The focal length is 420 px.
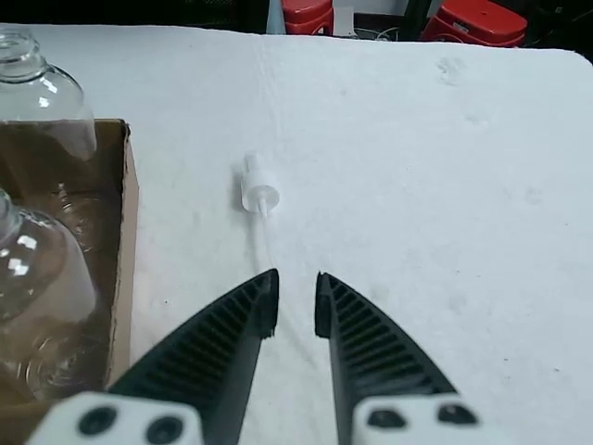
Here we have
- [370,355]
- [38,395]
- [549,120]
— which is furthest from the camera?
[549,120]

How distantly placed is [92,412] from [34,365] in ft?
0.507

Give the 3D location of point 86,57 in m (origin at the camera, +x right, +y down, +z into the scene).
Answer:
(-0.192, -0.146, 0.372)

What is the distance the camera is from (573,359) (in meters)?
0.247

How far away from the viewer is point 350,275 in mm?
262

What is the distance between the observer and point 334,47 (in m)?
0.437

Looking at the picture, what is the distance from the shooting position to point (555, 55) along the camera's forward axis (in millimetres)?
501

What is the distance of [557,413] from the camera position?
8.90 inches

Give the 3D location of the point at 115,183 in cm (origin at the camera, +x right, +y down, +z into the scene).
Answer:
(-11.9, -2.5, 26.6)

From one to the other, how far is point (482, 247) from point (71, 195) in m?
0.275

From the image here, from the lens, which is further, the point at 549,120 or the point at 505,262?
the point at 549,120

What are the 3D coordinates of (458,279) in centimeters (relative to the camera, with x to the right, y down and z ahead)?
(10.0, 3.7, 27.2)

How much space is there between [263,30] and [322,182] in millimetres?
427

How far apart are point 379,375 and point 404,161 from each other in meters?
0.269

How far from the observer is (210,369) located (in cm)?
9.4

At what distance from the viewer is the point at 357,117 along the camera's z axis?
367 millimetres

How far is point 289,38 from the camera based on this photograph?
43.9 centimetres

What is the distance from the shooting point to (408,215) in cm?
30.1

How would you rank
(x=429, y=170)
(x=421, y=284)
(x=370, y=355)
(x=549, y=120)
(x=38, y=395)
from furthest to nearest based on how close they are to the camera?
1. (x=549, y=120)
2. (x=429, y=170)
3. (x=421, y=284)
4. (x=38, y=395)
5. (x=370, y=355)

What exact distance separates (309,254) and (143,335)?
10.7 centimetres

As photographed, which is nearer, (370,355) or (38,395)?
(370,355)

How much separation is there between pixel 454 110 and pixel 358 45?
0.129 metres

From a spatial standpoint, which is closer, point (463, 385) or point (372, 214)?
point (463, 385)
